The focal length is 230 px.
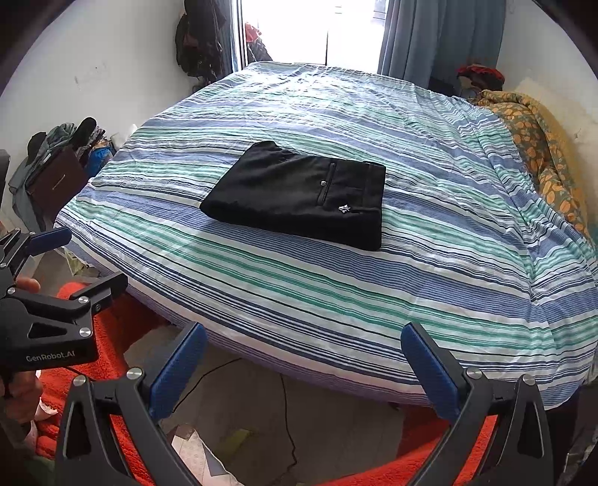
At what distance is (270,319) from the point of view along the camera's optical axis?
1.063 ft

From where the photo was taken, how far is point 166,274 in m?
0.353

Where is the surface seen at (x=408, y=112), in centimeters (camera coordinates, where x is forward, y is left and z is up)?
(81.9, -48.4, 65.1)

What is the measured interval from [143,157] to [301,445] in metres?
1.116

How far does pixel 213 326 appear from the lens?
321 millimetres

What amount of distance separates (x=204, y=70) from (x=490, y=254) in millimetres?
2984

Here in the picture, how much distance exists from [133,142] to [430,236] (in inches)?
41.38

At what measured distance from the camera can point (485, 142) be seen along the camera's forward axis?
65.7 cm

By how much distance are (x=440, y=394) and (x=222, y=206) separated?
16.07 inches

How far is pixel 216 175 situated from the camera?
0.502 meters

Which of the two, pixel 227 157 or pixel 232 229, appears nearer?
pixel 232 229

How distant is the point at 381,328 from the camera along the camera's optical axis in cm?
31.2

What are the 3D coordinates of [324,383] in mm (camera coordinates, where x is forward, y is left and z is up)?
(296, -33, -186)

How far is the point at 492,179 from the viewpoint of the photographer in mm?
563

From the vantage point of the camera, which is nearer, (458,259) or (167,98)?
(458,259)

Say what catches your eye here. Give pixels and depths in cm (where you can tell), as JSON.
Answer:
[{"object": "rumpled orange-patterned blanket", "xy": [538, 149]}, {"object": "wide bed", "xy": [467, 283], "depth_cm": 35.0}]

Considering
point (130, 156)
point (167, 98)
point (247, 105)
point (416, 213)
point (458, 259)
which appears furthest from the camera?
point (167, 98)

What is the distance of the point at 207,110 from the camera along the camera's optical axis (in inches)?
30.22
